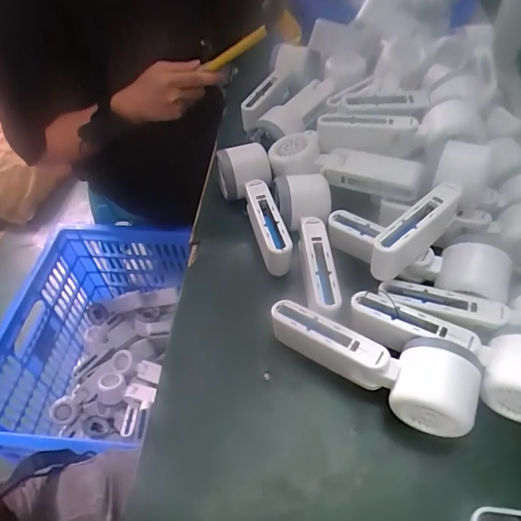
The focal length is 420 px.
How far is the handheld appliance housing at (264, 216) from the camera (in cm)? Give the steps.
Opposite edges: (237, 145), (274, 275)
Actual size ≈ 14.6 cm
Size in pixels = √((274 - 237)² + (275 - 145)²) = 135 px
Distance = focal length · actual size / size in pixels = 420 · 14.6 / 135 = 45.4 cm
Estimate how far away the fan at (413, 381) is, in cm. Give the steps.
Opposite edges: (275, 337), (479, 390)
Actual size ≈ 16.7 cm
Size in pixels = √((479 - 275)² + (390 - 337)²) = 211 px
Distance = focal length · actual size / size in pixels = 420 · 16.7 / 211 = 33.2 cm
